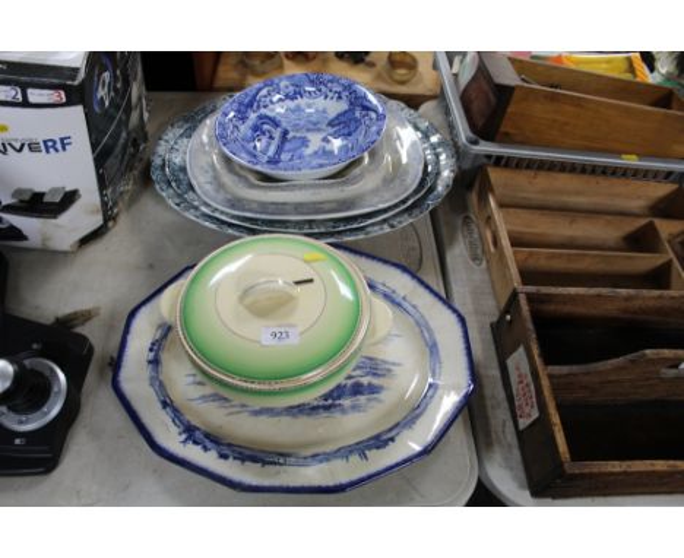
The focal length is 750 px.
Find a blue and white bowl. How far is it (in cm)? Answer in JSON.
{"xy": [300, 126], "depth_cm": 109.6}
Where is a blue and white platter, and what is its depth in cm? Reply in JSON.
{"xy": [320, 425], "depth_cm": 86.8}
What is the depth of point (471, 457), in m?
0.886
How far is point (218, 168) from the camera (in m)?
1.025
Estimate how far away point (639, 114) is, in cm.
107.2
